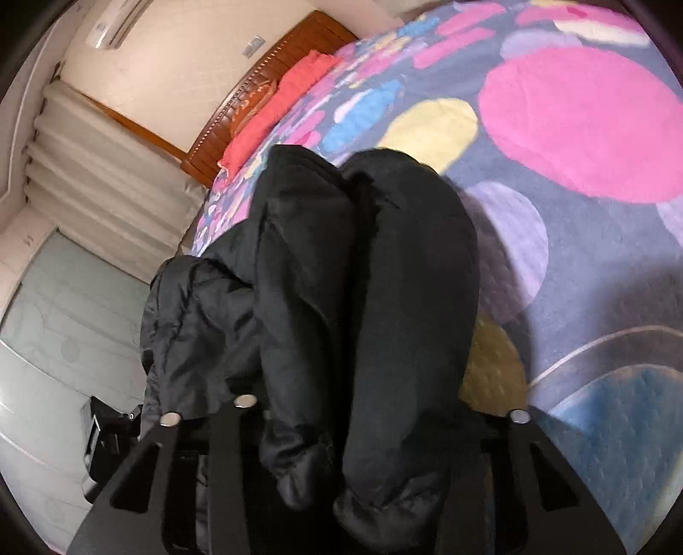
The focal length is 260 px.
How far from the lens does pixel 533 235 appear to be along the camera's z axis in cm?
8.6

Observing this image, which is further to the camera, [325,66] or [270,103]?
[270,103]

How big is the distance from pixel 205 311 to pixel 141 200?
7.188 ft

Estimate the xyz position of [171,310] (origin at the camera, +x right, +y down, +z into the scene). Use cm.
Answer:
(-10.9, 1.5, 13.8)

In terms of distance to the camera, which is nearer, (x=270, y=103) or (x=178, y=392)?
(x=178, y=392)

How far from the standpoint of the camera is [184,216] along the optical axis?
1758 mm

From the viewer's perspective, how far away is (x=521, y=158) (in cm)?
9.9

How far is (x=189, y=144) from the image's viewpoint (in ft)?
4.75

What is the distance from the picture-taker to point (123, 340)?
5.404 feet

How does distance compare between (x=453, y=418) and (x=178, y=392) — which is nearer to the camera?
(x=453, y=418)

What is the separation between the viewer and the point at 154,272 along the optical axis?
205.5 centimetres

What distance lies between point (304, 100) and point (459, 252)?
104.5 centimetres

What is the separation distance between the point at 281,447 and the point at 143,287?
9.305ft

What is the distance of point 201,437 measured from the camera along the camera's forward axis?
0.208 ft

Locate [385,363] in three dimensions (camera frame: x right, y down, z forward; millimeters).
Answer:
(11, 22, 72)

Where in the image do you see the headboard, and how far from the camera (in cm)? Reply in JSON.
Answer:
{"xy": [222, 127], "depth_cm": 138.1}

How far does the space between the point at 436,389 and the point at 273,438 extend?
4.8 cm

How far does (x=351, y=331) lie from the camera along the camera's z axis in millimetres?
82
